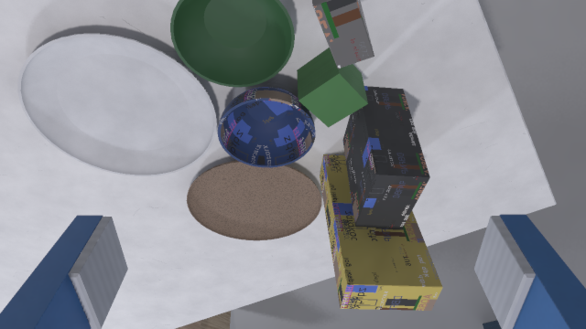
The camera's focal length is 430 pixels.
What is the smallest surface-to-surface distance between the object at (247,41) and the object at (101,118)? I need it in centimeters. 1.7 cm
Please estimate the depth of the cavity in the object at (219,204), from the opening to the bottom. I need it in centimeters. 1.5 cm
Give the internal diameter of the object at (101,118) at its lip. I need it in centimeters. 21.4 cm
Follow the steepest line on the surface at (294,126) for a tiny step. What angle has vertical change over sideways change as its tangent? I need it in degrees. 48 degrees
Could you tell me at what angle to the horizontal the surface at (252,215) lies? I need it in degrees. 0 degrees
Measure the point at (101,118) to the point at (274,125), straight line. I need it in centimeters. 21.3 cm
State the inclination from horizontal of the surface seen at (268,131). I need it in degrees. 42 degrees
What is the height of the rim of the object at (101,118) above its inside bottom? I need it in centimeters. 1.7 cm
